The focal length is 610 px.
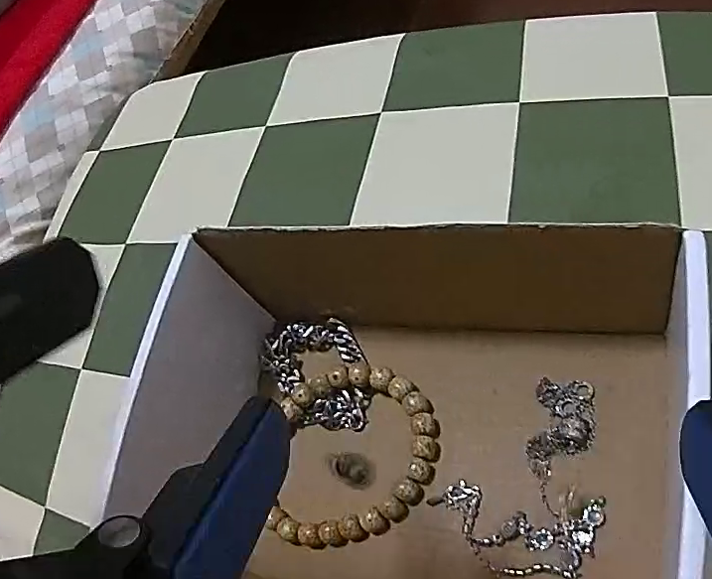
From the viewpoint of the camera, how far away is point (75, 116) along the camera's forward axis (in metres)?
0.472

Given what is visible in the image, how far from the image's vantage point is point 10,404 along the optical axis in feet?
1.085

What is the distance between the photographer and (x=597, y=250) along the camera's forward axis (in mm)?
174

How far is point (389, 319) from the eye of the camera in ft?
0.811

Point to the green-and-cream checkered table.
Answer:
[588, 157]

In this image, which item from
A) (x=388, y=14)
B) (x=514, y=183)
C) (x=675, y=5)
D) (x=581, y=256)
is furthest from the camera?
(x=388, y=14)

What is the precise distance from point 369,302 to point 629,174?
0.417 ft

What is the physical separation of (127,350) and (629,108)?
283mm

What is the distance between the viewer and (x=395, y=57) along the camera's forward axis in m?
0.341

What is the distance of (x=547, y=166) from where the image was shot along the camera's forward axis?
26.6 cm

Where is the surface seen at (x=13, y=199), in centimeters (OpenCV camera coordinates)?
(-27.6, -6.4, 42.8)

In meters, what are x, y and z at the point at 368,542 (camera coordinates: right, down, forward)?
(0.002, 0.095, 0.217)

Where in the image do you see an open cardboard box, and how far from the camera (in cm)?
(449, 266), 20.3 cm

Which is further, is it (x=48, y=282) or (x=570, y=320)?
(x=570, y=320)

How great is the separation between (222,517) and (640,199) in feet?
0.725

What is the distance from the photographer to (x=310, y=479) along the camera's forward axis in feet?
0.781

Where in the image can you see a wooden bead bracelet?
[389,455]

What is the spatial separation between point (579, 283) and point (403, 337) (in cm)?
8.3

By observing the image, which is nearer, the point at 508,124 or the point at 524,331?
the point at 524,331

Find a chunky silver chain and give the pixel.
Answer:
(315, 346)

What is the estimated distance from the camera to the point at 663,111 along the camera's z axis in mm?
255
